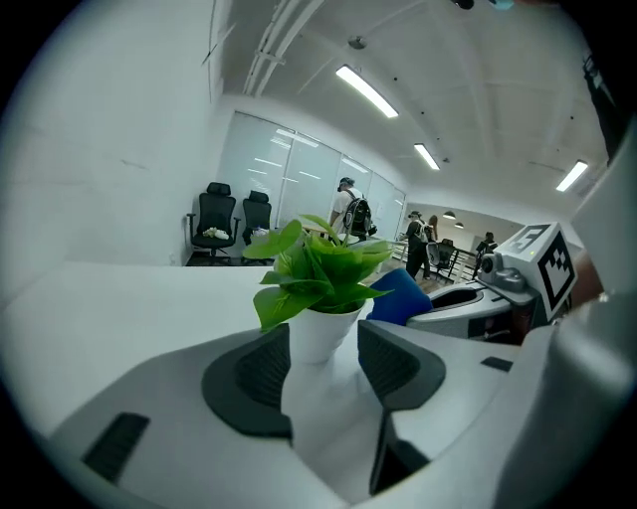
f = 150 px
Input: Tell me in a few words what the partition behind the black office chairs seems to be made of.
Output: Frosted glass
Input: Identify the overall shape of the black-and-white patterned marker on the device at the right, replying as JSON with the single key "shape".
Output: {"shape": "square"}
Input: Report the depth value at pixel [427, 153]. Tell me briefly.
Output: Looks like 2.43 metres.
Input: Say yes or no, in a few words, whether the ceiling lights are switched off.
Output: No, they're on
